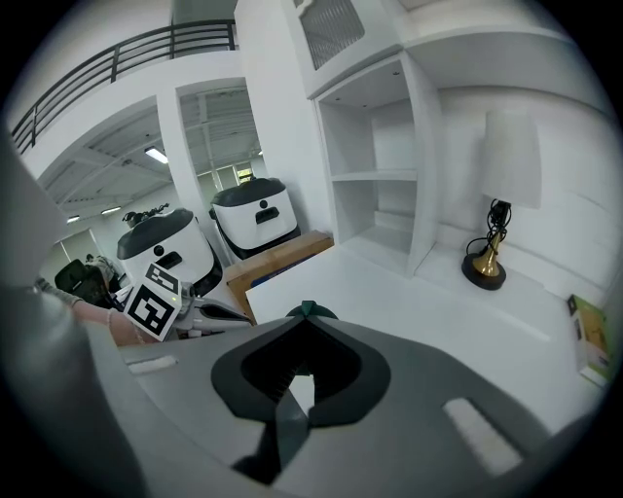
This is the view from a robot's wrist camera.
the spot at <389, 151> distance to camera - 0.447 meters
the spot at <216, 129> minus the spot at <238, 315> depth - 2.159 meters
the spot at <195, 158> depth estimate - 2.985 meters
